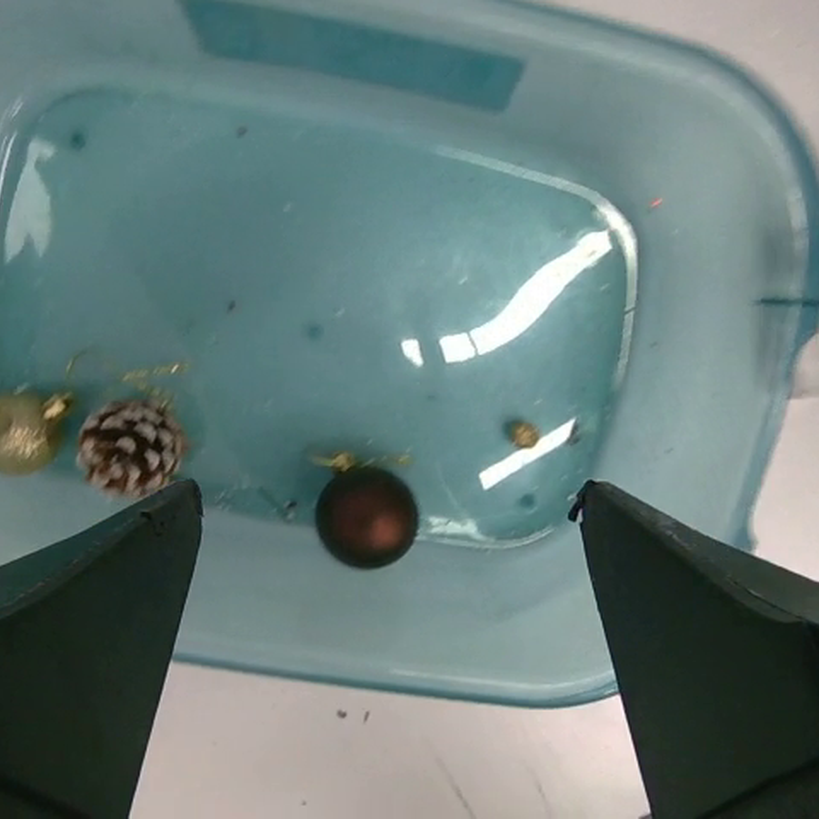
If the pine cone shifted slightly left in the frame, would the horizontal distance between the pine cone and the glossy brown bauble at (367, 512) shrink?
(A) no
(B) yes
(A)
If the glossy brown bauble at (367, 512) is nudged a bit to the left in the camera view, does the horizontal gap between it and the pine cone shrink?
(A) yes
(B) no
(A)
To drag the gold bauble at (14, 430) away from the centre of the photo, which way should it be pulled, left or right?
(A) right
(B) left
(B)
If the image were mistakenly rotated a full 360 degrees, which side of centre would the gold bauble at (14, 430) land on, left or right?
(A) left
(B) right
(A)
